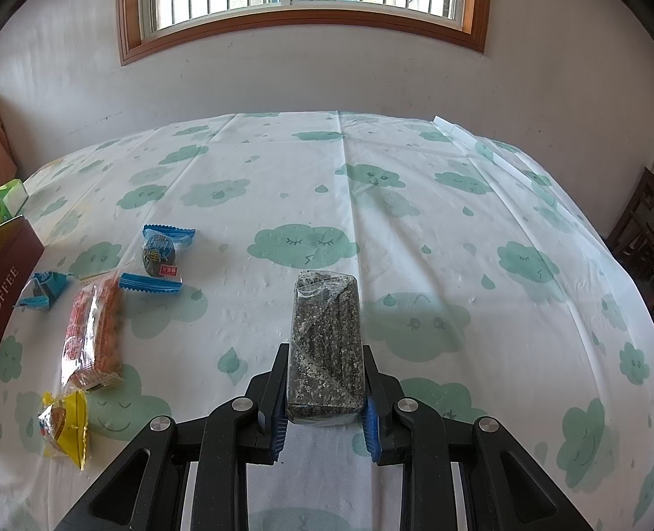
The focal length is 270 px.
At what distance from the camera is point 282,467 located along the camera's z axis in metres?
0.090

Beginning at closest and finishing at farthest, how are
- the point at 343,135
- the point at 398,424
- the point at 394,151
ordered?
the point at 398,424
the point at 394,151
the point at 343,135

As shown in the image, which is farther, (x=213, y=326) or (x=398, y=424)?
(x=213, y=326)

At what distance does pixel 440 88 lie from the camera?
33.36 inches

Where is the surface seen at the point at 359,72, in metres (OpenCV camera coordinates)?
(0.125, -0.736, 0.847)

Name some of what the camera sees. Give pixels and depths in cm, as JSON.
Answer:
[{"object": "flat dark sesame bar", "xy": [326, 341], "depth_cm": 9.5}, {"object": "cloud-print tablecloth", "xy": [410, 195], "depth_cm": 23.4}]

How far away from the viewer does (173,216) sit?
20.6cm

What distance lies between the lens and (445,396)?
11.4 centimetres

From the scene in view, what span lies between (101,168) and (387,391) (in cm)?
49.0

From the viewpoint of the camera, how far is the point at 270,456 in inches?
2.39

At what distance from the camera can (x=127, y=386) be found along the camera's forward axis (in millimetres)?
106

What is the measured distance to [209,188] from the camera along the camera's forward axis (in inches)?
9.26

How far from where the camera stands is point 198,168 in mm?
266

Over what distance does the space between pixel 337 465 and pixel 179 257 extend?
6.38 inches

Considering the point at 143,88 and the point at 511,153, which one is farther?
the point at 143,88

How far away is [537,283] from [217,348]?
0.227m

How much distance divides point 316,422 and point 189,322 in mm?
92

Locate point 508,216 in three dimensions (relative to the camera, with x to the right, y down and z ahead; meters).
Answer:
(0.182, -0.052, 0.228)
